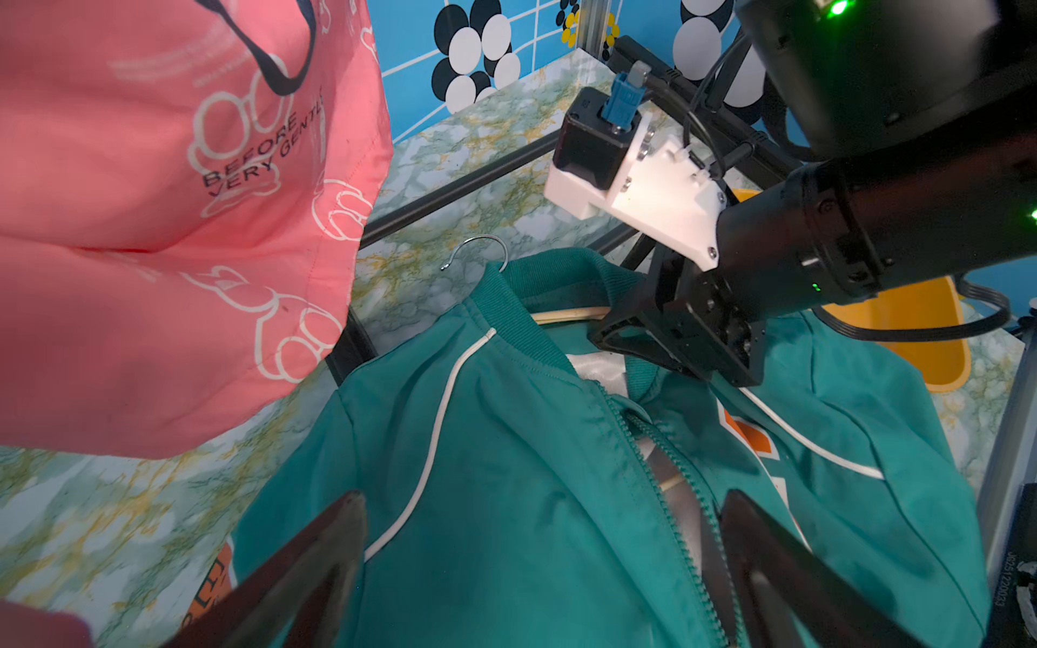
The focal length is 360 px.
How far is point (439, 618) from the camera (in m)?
0.146
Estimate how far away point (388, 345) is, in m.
0.365
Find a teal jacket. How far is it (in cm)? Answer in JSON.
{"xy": [538, 552], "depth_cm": 16.4}
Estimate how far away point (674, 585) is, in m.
0.164
